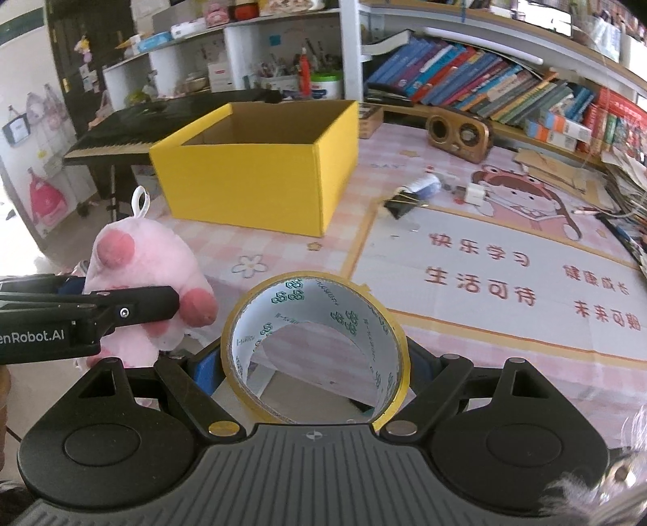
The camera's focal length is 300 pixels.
(1) Depth check: which is nearer the camera, the spot at pixel 288,175 or the spot at pixel 160,118? Reply in plain English.
Solution: The spot at pixel 288,175 sits closer.
(2) what depth is the spot at pixel 456,120 at
Reply in plain English.
Solution: Around 0.479 m.
(3) what's the real distance the spot at pixel 160,118 to the spot at pixel 115,102
Reply in plain English.
Solution: It's about 0.637 m.
